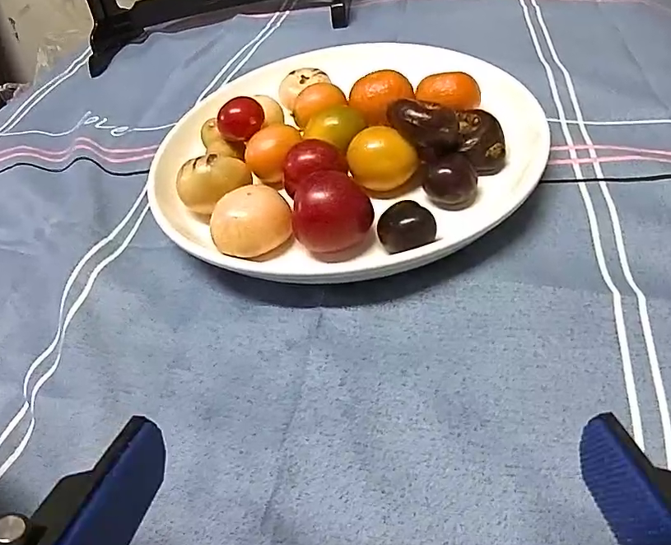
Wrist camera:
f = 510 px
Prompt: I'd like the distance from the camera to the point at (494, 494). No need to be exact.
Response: about 17 cm

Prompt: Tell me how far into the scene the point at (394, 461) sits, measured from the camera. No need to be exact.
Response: about 19 cm

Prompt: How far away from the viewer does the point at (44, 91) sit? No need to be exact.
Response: about 57 cm

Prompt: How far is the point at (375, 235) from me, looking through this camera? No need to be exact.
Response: about 27 cm

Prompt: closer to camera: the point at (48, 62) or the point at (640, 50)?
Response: the point at (640, 50)

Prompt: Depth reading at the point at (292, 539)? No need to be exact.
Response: about 18 cm

